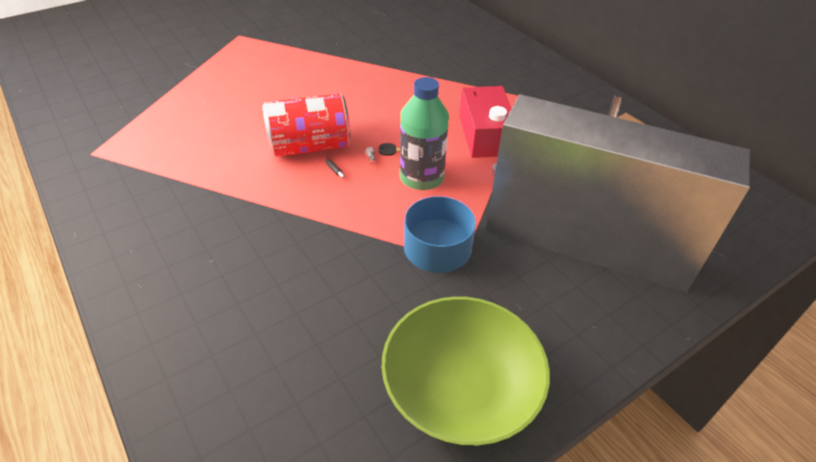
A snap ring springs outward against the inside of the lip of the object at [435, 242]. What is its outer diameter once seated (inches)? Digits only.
3.1
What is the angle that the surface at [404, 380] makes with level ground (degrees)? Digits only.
40
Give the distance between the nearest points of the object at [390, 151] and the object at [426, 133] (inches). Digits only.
0.7
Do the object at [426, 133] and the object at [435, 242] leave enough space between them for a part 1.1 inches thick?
Yes.
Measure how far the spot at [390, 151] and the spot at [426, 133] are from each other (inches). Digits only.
5.0
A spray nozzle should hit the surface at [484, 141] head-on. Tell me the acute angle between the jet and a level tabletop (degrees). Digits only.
0
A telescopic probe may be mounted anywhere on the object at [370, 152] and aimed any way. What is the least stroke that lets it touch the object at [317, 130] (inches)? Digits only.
0.9
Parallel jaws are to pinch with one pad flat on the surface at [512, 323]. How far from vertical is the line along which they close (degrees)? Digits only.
62
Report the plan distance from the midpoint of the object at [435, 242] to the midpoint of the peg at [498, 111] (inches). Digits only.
8.6
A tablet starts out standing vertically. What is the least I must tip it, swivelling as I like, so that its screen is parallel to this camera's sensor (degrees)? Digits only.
46
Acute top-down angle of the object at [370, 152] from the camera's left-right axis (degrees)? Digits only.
79
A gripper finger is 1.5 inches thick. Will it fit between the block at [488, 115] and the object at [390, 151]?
Yes.
